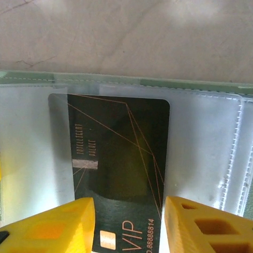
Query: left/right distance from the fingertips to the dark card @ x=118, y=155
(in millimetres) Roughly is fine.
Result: left by 5 mm
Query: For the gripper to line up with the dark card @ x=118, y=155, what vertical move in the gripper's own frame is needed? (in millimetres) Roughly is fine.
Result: up by 19 mm
